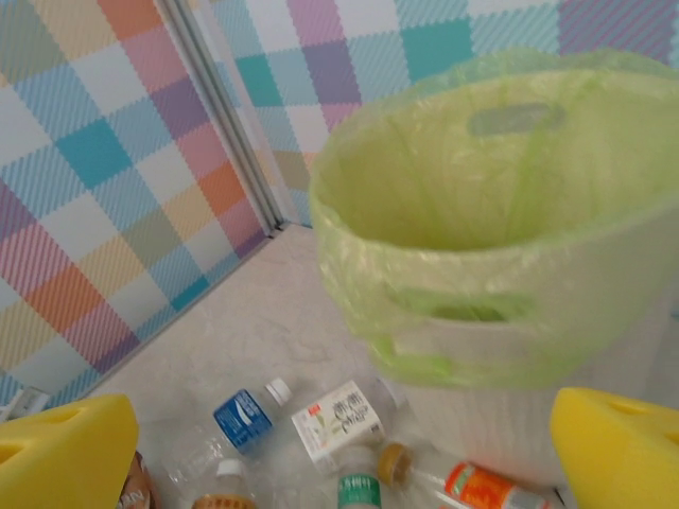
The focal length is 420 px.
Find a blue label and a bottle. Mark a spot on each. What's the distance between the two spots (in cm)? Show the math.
Blue label: pixel (241, 418), depth ~ 47.1 cm
Bottle: pixel (357, 481), depth ~ 38.7 cm
Offset in the image plane ~ 12.9 cm
Depth offset = 47.1 - 38.7 = 8.4 cm
Total distance = sqrt(offset in the image plane**2 + depth offset**2) = sqrt(12.9**2 + 8.4**2) = 15.4 cm
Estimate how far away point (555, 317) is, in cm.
20.9
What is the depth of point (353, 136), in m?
0.38
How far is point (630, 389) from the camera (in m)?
0.30
